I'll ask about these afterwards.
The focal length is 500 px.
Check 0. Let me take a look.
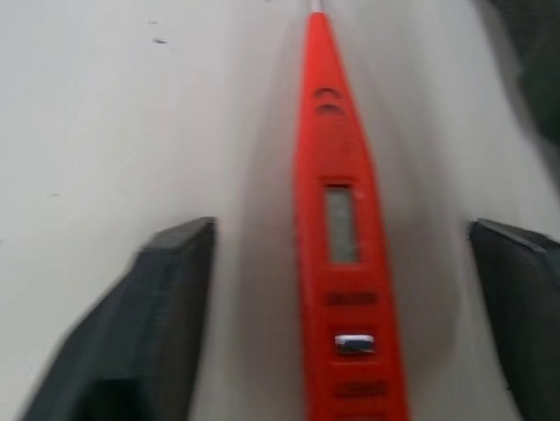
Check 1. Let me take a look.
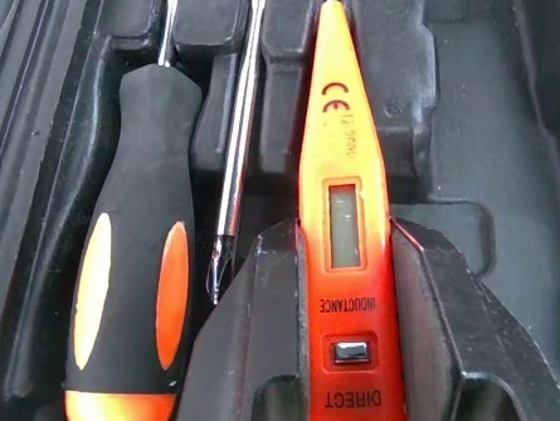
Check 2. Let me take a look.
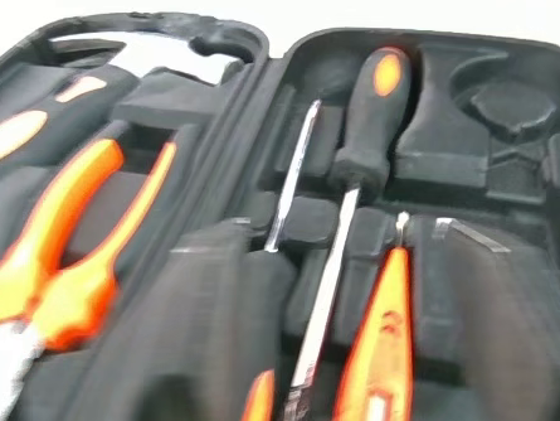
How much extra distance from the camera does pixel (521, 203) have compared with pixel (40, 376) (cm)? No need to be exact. 4 centimetres.
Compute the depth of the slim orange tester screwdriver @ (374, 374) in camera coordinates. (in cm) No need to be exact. 13 centimetres.
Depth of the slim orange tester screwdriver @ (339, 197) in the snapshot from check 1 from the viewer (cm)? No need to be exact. 9 centimetres.
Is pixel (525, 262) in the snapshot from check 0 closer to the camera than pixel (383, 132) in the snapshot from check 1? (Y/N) Y.
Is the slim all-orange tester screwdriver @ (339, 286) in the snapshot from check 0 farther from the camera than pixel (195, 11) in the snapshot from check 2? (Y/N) N.
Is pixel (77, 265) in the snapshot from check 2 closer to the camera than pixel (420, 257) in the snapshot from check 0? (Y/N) N.
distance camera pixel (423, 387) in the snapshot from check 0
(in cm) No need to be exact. 9 centimetres.
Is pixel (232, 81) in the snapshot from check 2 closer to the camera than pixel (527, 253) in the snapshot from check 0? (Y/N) N.
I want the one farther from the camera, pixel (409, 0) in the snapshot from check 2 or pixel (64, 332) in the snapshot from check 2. Pixel (409, 0) in the snapshot from check 2.
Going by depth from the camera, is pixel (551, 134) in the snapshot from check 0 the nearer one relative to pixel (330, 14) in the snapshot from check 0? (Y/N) Y.
